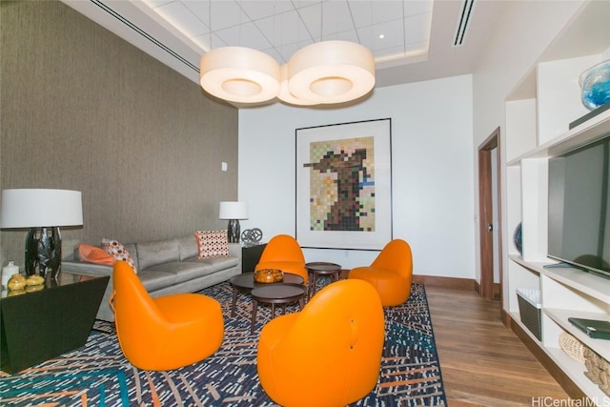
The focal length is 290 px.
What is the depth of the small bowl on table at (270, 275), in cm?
302.0
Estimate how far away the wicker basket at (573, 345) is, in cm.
195.4
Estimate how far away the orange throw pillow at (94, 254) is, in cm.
291.0
